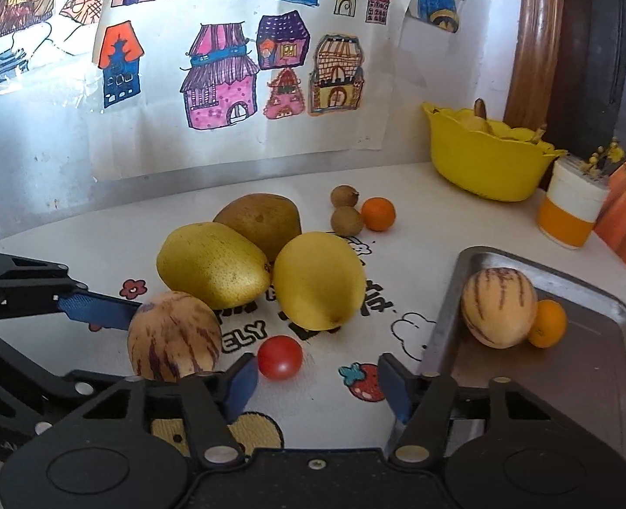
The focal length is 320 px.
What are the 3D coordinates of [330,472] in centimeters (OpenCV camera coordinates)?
(0.3, 3.8, 4.8)

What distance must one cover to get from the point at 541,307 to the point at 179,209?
31.8cm

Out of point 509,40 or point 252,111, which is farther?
point 509,40

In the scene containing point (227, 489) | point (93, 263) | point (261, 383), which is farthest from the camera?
point (93, 263)

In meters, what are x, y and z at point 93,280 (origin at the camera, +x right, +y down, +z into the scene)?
(-0.169, 0.016, 0.209)

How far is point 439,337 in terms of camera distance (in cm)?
18.2

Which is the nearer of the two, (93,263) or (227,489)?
(227,489)

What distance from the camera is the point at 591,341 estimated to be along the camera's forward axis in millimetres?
186

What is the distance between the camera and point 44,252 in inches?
8.22

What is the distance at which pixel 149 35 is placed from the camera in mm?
218

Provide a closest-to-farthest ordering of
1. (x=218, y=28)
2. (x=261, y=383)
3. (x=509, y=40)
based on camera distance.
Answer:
(x=261, y=383)
(x=218, y=28)
(x=509, y=40)

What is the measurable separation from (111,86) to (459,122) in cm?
38.3

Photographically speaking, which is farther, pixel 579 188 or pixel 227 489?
pixel 579 188

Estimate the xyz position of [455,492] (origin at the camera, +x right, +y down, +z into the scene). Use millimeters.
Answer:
(23, 38, 38)

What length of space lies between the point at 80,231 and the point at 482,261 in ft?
1.193

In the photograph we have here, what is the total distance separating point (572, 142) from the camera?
51.2 cm

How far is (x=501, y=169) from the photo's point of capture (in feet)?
1.132

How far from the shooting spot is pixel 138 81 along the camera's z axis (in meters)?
0.238

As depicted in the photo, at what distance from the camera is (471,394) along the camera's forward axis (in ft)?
0.257

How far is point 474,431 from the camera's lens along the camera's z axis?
134 mm

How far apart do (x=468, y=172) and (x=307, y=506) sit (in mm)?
420

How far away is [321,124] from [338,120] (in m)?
0.026

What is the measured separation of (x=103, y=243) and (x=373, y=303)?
0.747ft
